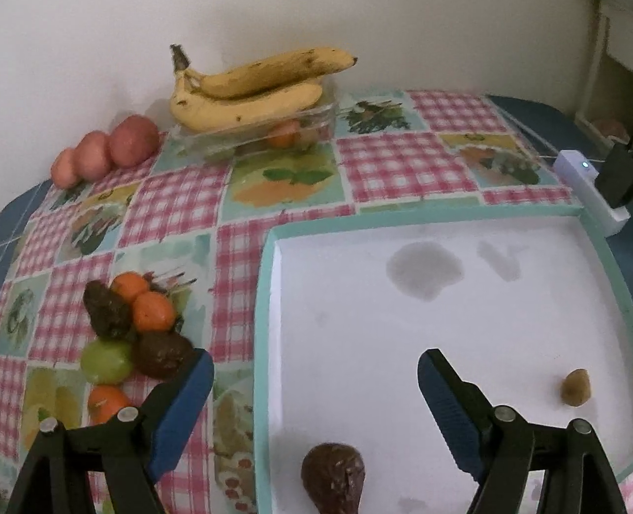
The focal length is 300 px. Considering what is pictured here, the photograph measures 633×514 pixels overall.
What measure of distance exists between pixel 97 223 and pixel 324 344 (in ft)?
1.01

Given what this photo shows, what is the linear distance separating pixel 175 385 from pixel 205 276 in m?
0.17

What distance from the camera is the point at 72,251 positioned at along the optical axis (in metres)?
0.28

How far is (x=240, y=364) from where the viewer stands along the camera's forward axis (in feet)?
0.63

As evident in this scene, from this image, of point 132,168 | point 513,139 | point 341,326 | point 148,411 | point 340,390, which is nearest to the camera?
point 148,411

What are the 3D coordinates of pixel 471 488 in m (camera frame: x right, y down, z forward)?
(0.095, 0.137, 0.123)

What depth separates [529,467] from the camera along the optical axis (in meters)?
0.04

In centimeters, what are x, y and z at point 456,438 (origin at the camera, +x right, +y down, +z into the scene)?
(4.1, 5.2, 7.0)

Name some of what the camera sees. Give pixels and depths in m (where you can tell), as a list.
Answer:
- small brown kiwi (575, 387)
- dark brown avocado (333, 485): 0.118 m
- white tray (266, 377): 0.164 m

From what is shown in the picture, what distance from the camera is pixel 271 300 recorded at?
20.4 centimetres

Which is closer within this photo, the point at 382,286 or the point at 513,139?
the point at 382,286

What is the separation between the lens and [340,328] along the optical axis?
0.20 metres

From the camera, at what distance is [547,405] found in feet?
0.46

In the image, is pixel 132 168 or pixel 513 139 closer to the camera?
pixel 513 139

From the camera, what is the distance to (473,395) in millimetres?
74

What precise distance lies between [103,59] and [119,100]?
0.08 m

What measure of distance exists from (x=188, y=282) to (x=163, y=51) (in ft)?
1.16

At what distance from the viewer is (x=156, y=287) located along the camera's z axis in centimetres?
23.7
